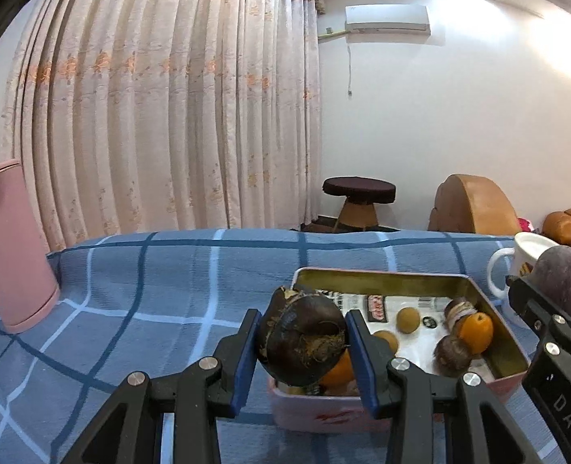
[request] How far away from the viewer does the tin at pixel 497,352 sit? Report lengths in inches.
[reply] 5.6
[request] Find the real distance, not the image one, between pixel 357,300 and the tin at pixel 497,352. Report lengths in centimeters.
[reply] 16.2
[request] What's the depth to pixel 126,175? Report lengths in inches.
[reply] 35.7
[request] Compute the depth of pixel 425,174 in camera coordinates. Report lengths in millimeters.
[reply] 2064
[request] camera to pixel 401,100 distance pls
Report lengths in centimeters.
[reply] 192.8
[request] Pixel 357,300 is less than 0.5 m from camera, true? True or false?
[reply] True.
